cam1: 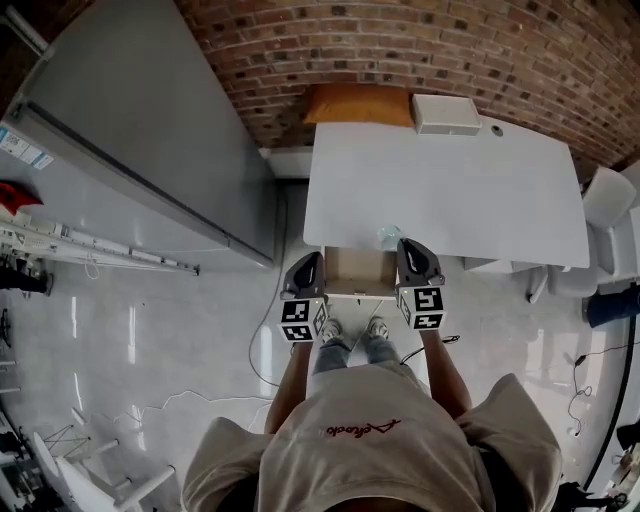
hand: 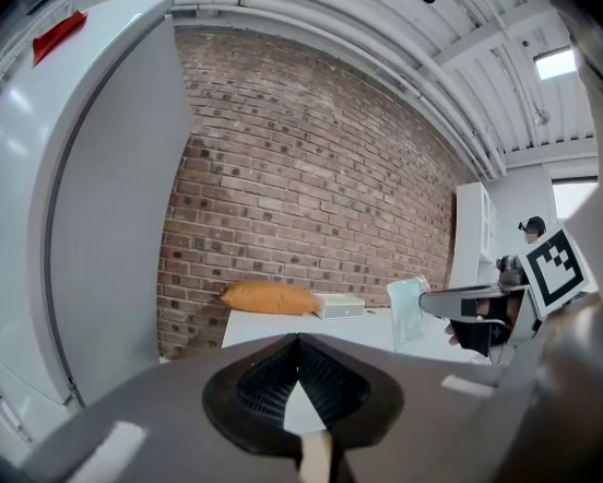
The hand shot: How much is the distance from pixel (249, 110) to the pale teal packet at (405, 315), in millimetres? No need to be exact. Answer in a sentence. The estimated distance from the pale teal packet at (405, 315) to pixel (249, 110) is 1040 millimetres.
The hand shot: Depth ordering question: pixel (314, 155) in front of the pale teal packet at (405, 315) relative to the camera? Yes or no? No
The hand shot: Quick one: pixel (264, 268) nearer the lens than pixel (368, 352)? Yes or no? No
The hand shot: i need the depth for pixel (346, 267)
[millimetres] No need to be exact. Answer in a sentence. The camera is separated from pixel (346, 267) by 915 millimetres.
